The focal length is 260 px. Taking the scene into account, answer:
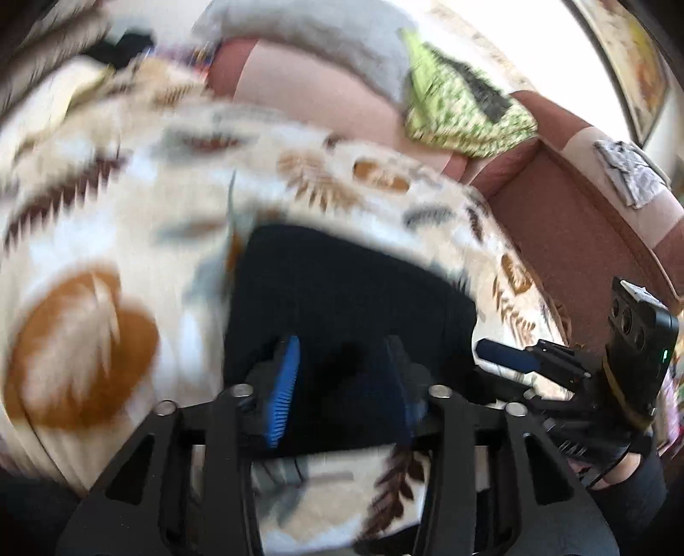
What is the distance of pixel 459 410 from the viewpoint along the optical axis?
0.215ft

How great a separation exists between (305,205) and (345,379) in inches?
8.41

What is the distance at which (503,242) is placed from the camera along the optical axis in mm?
606

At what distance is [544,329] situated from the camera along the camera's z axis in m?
0.404

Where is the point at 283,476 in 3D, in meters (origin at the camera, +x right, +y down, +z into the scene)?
(-0.033, 0.118, 0.123)

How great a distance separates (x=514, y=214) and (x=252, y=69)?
88.6 centimetres

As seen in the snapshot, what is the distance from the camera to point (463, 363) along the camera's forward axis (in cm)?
18.7

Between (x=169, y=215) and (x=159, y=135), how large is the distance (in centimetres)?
18.2

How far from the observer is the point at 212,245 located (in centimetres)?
20.0

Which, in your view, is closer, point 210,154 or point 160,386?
point 160,386

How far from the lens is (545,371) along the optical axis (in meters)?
0.161

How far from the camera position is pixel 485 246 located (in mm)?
515

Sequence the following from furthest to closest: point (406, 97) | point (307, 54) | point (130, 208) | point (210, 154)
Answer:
point (406, 97)
point (307, 54)
point (210, 154)
point (130, 208)

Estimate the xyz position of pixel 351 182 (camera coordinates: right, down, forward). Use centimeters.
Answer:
(2.0, -15.4, 39.7)

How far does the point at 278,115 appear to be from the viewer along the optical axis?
486mm

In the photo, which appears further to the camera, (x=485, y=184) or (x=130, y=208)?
(x=485, y=184)

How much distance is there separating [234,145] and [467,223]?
1.638ft
